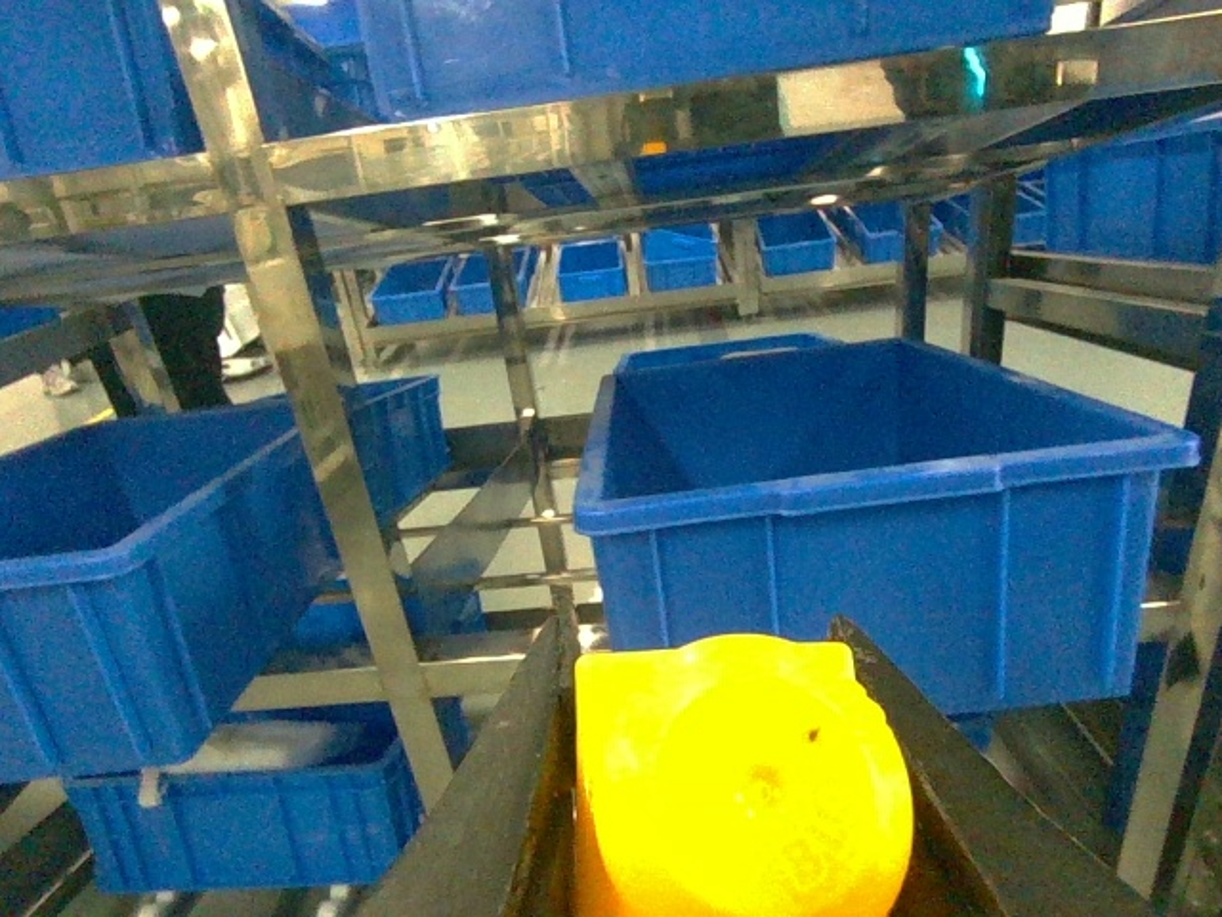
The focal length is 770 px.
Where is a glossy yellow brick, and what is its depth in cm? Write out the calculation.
Location: (743, 784)
Opposite edges: (577, 775), (907, 775)
Span in pixels = 907 - 577 = 330 px
Real span ≈ 3.0 cm
Distance = focal length · real span / span in pixels = 770 · 3.0 / 330 = 7.0 cm
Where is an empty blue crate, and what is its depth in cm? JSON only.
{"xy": [879, 505], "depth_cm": 43.6}
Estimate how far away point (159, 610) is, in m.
0.525
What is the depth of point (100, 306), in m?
1.214
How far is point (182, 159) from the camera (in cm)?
48.5
